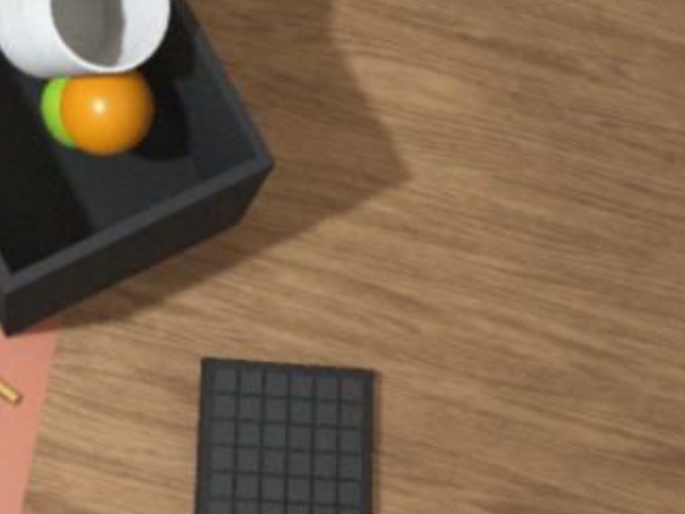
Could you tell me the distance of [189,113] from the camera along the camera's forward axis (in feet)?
3.494

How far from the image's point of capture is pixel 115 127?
996 mm

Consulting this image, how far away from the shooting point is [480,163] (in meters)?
1.179

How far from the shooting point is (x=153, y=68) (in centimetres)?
110.0

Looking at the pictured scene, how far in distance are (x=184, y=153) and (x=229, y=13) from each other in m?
0.126

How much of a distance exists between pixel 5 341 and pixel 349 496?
279 mm

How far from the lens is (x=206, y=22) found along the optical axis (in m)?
1.156

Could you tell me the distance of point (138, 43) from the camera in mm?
948

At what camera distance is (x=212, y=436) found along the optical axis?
1.068 m

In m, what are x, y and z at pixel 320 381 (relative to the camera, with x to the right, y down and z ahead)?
(-0.017, 0.093, 1.093)

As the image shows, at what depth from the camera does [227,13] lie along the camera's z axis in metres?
1.161

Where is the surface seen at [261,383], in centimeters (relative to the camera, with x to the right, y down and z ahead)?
(-6.0, 9.4, 108.3)

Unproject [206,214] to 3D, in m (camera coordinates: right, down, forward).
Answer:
(-0.095, -0.029, 1.009)

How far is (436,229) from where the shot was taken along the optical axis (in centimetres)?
115.8
